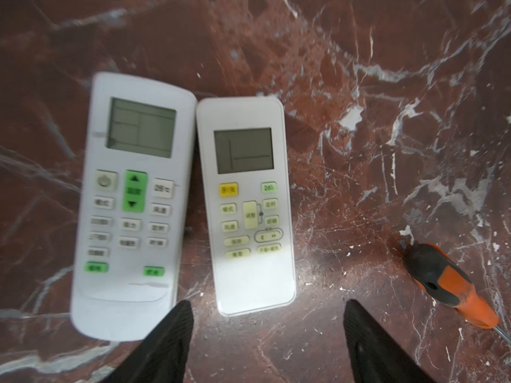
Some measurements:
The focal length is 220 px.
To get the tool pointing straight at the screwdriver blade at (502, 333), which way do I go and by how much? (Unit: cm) right by 22.7 cm / down by 11.9 cm
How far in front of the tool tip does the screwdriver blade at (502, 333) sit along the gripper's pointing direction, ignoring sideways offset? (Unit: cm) 6.3 cm
